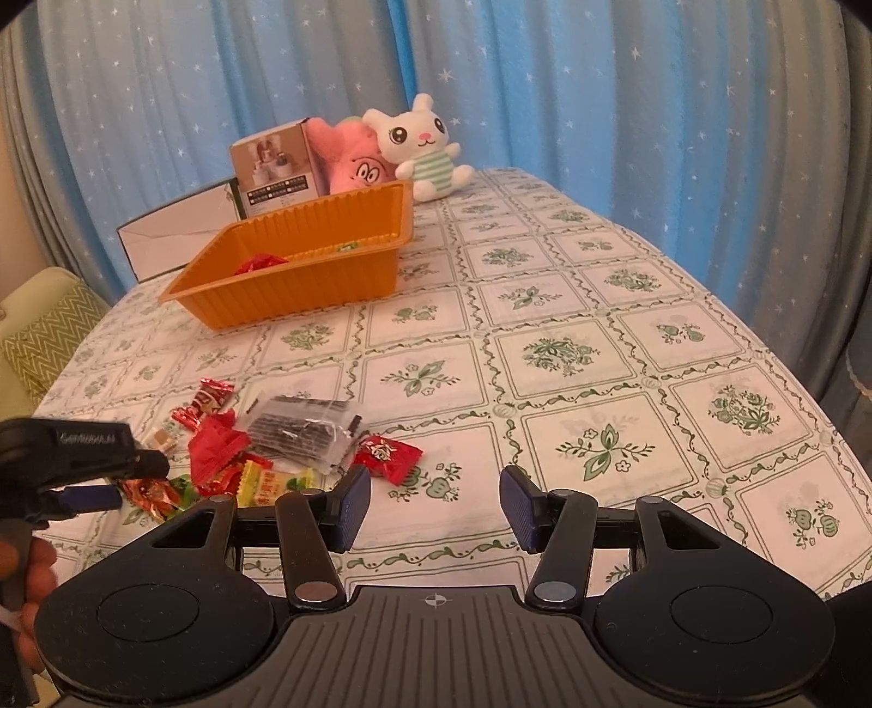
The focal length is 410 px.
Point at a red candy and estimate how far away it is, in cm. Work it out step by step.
Pixel: (390, 455)
Edges: (358, 447), (413, 469)
Apparent size = √((413 - 358)² + (469 - 447)²) = 59 px
Physical size ≈ 3.4 cm
Depth = focal length × physical size / apparent size = 410 × 3.4 / 59 = 23.6 cm
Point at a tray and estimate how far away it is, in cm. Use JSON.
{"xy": [306, 267], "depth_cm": 34.4}
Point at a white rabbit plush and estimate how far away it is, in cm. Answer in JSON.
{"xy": [422, 146], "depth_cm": 56.6}
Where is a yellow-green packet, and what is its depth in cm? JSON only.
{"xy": [272, 481], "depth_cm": 21.3}
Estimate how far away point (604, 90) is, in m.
0.655
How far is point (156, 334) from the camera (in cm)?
44.0
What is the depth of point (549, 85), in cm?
67.8
